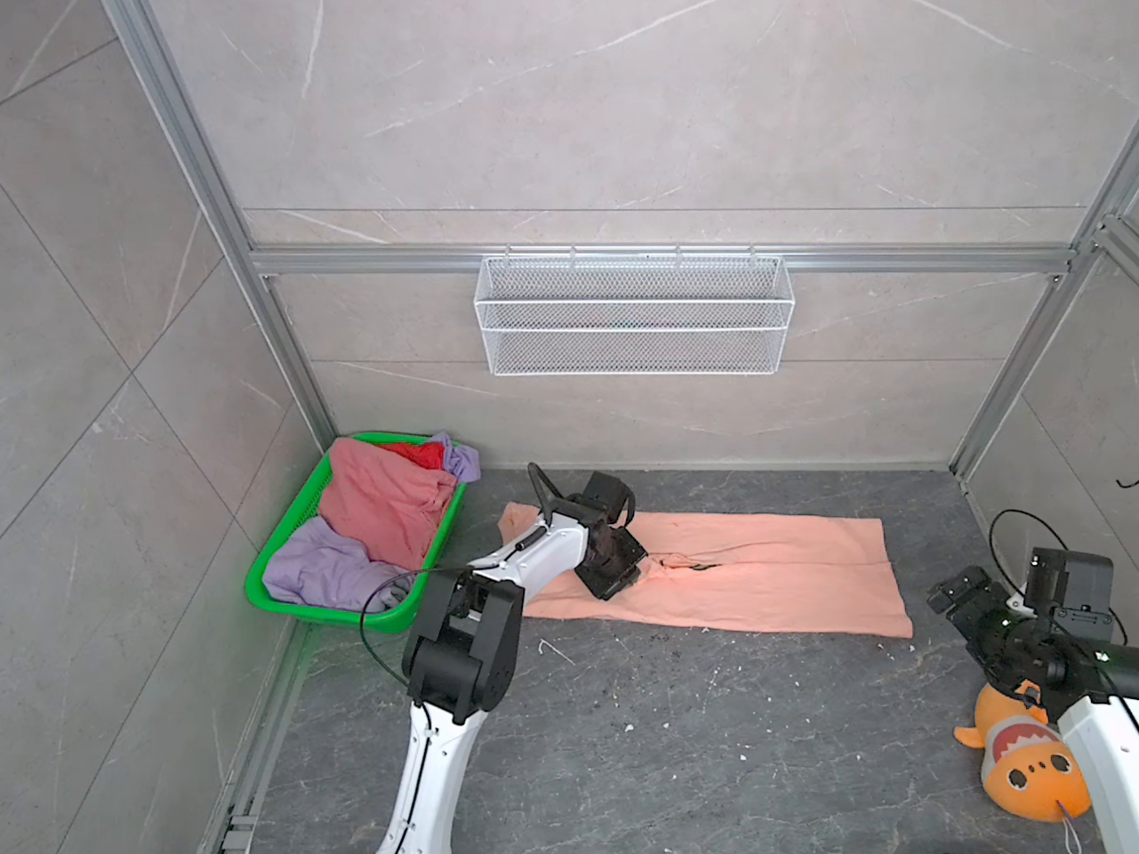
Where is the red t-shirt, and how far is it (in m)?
(427, 455), 1.082 m
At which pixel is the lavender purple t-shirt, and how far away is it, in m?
(322, 566), 1.003 m
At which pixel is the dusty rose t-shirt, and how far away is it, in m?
(396, 502), 1.060 m
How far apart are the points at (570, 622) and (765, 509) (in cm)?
41.1
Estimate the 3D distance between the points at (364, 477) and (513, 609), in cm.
60.1
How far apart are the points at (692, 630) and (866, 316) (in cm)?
56.6
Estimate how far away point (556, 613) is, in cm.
101.2
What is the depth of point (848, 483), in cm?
121.2
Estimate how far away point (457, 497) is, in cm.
105.2
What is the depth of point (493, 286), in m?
0.943
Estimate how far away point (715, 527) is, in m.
1.139
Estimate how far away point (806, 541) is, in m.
1.124
